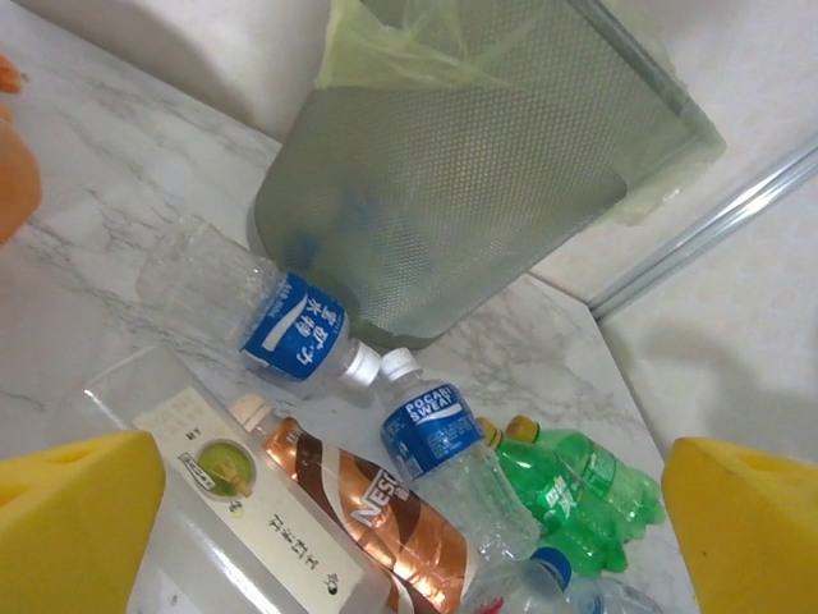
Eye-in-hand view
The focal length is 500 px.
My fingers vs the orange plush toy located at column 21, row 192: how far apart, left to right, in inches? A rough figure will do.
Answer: The left/right gap between the gripper fingers and the orange plush toy located at column 21, row 192 measures 8 inches left.
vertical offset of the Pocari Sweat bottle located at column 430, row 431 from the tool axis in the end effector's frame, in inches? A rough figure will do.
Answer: For the arm to point straight at the Pocari Sweat bottle located at column 430, row 431, its up/down shift in the gripper frame is 7 inches down.
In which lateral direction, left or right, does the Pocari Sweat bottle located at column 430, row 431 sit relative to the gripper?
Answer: Horizontally, the Pocari Sweat bottle located at column 430, row 431 is offset from the gripper to the right.
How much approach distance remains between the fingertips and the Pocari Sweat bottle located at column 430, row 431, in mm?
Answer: The Pocari Sweat bottle located at column 430, row 431 lies ahead of the gripper tips, along the gripper axis, by 181 millimetres.
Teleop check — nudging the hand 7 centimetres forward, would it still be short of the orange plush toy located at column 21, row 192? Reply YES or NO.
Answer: YES
